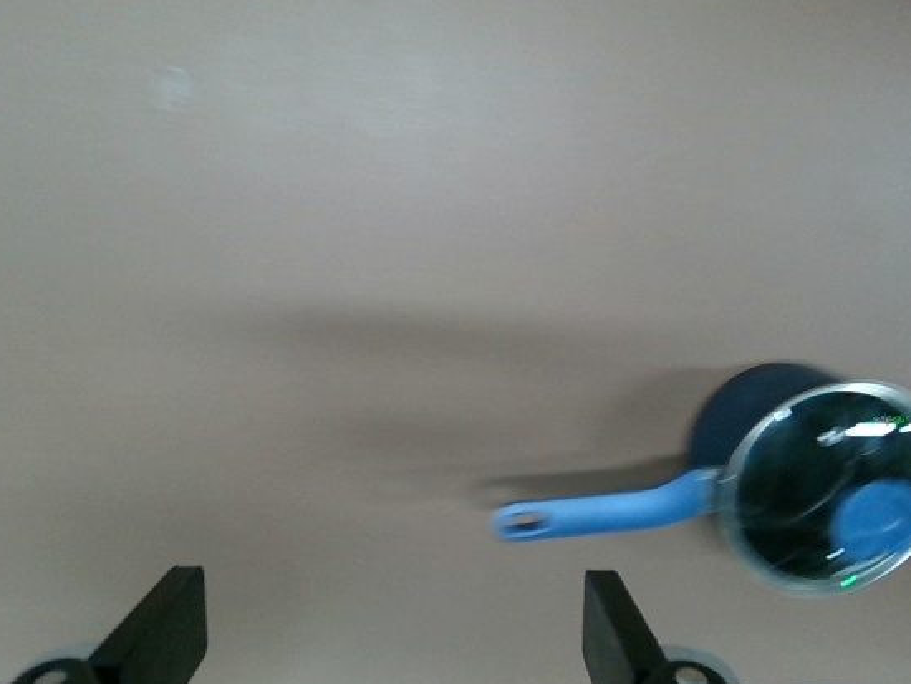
Taking horizontal pixel position as a number rising toward the right, does the handle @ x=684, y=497 score lower than the lid?

yes

If a divider were set up midway between the lid and the handle, which compartment would the handle end up in, from the camera's view: left or right?

left

